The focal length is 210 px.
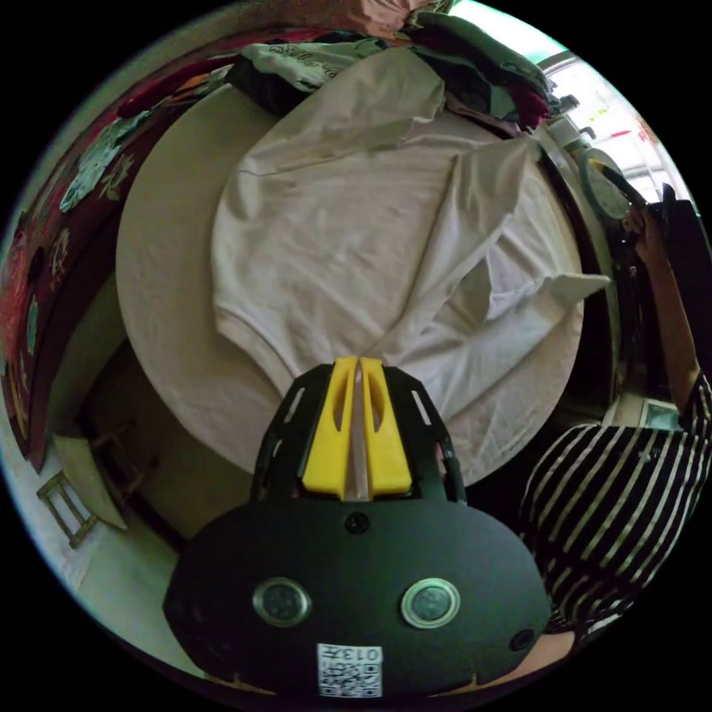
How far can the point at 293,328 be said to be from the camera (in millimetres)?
184

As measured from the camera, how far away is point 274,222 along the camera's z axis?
0.553ft

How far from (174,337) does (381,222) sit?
0.246 metres

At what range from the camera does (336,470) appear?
65 mm

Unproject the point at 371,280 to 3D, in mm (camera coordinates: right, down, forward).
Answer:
(13, -81, 198)

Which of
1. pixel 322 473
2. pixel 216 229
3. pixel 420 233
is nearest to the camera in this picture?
pixel 322 473

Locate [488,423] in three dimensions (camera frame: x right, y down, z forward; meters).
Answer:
(0.190, 0.091, 0.265)

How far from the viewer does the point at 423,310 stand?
0.666 feet

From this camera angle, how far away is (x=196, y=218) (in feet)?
0.484

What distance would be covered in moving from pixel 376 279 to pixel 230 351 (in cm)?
15.9

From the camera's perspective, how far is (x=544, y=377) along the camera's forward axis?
0.298 metres

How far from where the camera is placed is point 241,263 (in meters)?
0.161

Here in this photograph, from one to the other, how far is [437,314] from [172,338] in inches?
10.83

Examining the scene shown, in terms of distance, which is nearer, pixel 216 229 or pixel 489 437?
pixel 216 229

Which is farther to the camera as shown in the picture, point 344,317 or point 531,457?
point 531,457

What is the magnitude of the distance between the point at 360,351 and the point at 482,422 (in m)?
0.208

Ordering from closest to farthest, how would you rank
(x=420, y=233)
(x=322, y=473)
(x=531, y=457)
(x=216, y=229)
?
1. (x=322, y=473)
2. (x=216, y=229)
3. (x=420, y=233)
4. (x=531, y=457)

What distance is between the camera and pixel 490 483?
0.317 m

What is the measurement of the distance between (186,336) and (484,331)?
33.5 centimetres

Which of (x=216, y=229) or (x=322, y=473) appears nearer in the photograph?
(x=322, y=473)

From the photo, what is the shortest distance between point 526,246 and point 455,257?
19.9cm

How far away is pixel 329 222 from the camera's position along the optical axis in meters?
0.181

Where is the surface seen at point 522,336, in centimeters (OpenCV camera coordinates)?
(24.4, -3.8, 25.3)
